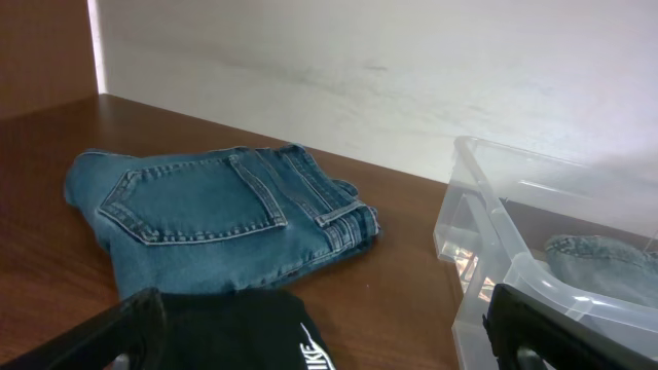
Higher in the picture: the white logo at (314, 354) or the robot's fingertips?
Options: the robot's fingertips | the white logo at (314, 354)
the robot's fingertips
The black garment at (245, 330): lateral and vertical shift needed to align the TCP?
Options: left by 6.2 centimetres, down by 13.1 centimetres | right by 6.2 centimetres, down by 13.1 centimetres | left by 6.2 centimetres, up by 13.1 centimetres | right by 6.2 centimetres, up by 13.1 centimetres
left by 6.2 centimetres, down by 13.1 centimetres
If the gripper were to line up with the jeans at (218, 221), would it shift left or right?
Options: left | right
left
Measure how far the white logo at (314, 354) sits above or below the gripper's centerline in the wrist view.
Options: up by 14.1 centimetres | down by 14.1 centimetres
down by 14.1 centimetres
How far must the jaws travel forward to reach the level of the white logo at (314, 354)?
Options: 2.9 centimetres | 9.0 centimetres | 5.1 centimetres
9.0 centimetres
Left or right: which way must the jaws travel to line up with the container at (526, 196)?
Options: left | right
right
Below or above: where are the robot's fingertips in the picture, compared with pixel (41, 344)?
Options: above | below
above
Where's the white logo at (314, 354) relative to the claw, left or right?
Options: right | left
left
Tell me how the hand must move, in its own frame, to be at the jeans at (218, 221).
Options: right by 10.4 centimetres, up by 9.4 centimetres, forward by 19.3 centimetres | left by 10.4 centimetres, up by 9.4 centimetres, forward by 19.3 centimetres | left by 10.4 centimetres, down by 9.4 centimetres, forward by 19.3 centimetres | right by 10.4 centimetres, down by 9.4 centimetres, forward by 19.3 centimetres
left by 10.4 centimetres, down by 9.4 centimetres, forward by 19.3 centimetres
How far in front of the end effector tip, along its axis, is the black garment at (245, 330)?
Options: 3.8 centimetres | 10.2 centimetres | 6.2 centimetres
10.2 centimetres
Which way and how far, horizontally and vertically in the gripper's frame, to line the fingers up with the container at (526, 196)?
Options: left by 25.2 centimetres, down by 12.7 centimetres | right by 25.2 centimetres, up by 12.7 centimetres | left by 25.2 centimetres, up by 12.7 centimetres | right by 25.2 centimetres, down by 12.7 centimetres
right by 25.2 centimetres, down by 12.7 centimetres
